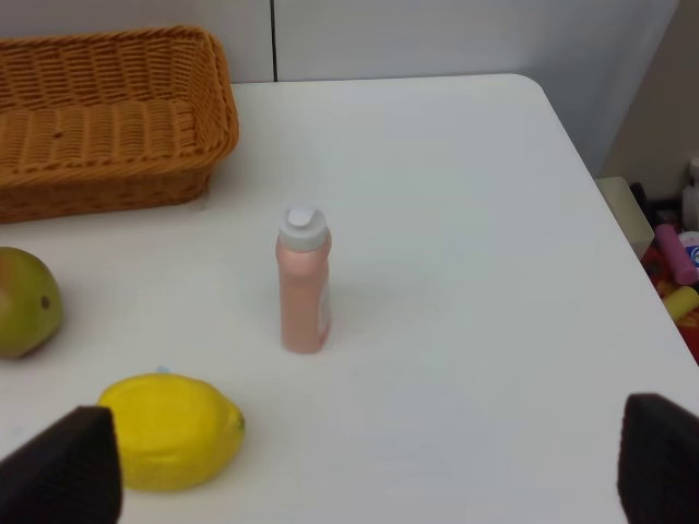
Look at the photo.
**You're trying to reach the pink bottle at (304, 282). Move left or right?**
left

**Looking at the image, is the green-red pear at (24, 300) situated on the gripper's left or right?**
left

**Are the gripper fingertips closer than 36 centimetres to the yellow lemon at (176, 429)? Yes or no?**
yes

